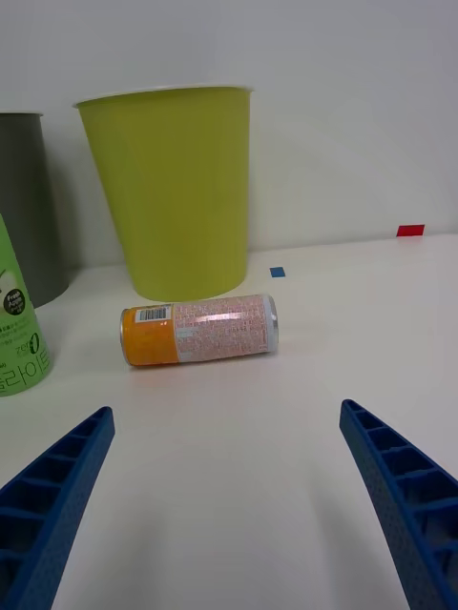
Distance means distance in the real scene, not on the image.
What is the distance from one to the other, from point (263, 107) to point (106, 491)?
0.503 metres

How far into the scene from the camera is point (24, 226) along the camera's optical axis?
17.39 inches

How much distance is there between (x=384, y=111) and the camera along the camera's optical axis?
0.527m

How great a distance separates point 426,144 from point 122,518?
0.612m

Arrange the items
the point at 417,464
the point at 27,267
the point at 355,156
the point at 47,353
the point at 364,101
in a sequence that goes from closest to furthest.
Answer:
the point at 417,464
the point at 47,353
the point at 27,267
the point at 364,101
the point at 355,156

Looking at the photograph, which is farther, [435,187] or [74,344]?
[435,187]

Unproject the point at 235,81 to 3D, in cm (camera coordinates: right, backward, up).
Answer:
(1.0, -50.2, 30.4)

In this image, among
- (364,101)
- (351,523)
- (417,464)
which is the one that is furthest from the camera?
(364,101)

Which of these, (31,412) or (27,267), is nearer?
(31,412)

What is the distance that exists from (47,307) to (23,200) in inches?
5.30

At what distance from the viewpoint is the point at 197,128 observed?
0.367m

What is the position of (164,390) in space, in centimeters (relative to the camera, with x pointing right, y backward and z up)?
(-5.2, -30.7, -6.9)

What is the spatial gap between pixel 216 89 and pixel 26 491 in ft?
1.202

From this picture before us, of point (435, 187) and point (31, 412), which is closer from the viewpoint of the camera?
point (31, 412)

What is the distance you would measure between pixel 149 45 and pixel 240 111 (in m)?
0.194

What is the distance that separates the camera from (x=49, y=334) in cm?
41.5

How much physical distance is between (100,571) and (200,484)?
2.59 inches

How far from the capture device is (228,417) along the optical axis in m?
0.272

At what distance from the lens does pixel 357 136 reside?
1.778 ft

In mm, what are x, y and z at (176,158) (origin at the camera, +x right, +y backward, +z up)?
(-51, -377, 149)

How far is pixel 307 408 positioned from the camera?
0.896 feet

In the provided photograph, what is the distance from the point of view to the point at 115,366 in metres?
0.344

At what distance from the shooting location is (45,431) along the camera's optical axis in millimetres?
275
